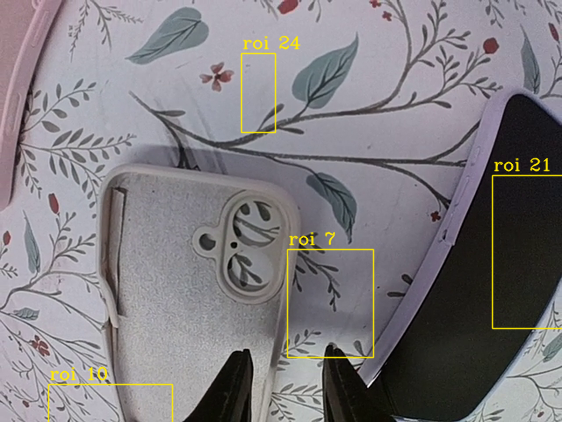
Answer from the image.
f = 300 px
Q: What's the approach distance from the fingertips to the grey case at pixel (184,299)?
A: Around 2.4 cm.
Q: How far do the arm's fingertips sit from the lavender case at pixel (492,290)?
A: Around 8.4 cm.
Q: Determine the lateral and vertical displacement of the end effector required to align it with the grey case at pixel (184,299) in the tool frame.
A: 4.0 cm to the left; 0.7 cm up.
